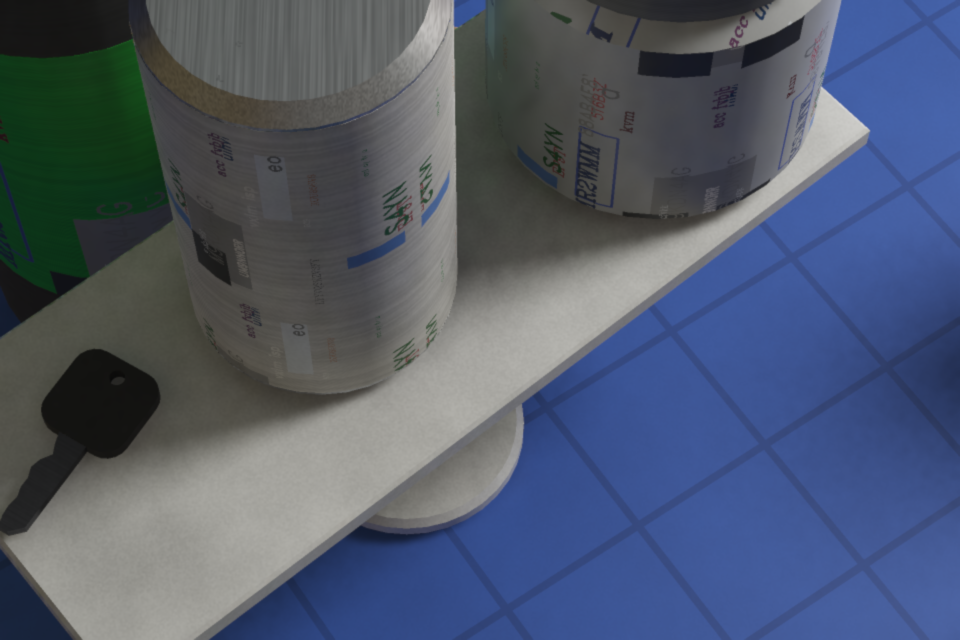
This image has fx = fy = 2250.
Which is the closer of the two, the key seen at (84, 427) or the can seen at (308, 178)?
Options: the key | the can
the can
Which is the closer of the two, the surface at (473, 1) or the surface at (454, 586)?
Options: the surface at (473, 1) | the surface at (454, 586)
the surface at (454, 586)
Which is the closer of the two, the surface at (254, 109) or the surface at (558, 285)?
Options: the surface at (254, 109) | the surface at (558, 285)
the surface at (254, 109)
